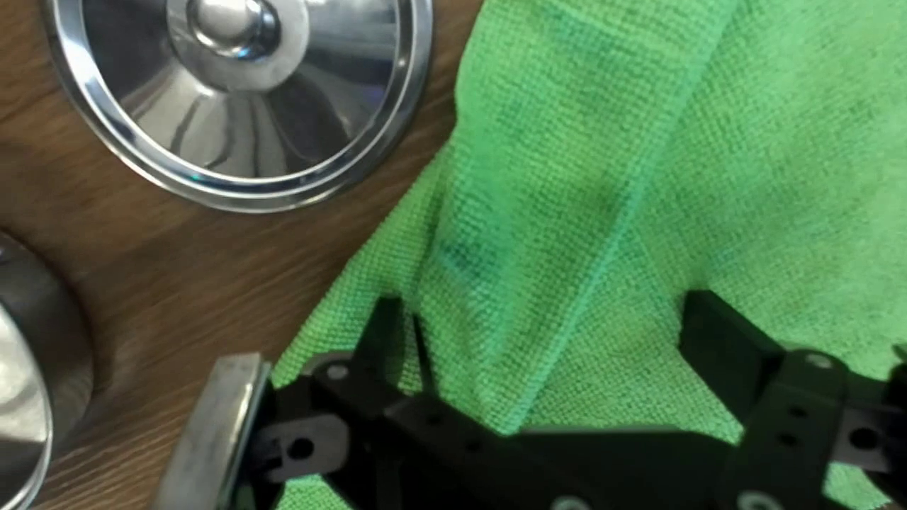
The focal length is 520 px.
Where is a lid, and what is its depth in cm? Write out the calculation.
Position in the image: (241, 78)
Edges: (79, 106), (414, 106)
Span in the image = 414 − 79 = 335 px
Actual span ≈ 9.2 cm
Distance from the camera = focal length × actual span ÷ span in the image = 520 × 9.2 ÷ 335 = 14.3 cm
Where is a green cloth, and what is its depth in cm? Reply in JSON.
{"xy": [786, 163], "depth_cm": 14.6}
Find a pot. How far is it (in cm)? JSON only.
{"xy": [64, 340], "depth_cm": 15.4}
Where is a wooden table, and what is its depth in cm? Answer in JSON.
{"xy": [178, 283], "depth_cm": 16.3}
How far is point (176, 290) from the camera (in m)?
0.163
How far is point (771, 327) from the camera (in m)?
0.158
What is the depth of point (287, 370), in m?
0.153
